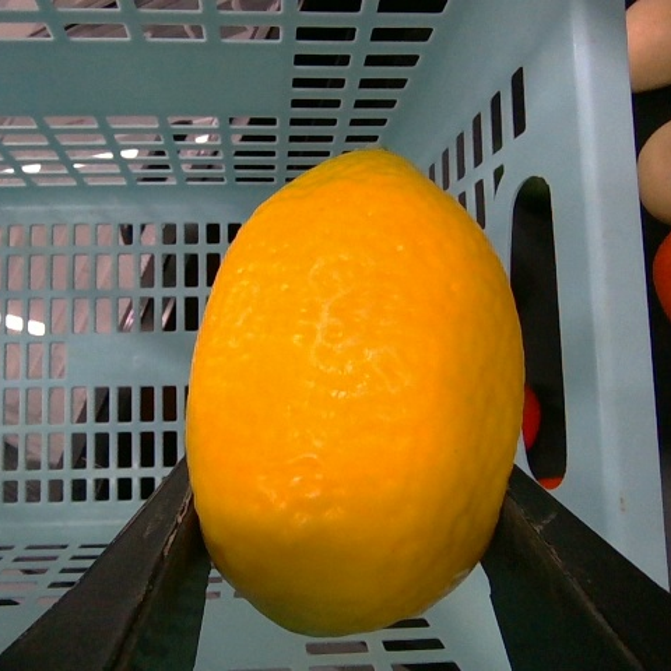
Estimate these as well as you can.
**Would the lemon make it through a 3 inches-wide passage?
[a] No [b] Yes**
[b]

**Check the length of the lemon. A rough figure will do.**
3 inches.

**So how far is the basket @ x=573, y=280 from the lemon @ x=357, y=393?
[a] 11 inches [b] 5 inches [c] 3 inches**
[b]

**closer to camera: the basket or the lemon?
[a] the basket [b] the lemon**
[b]

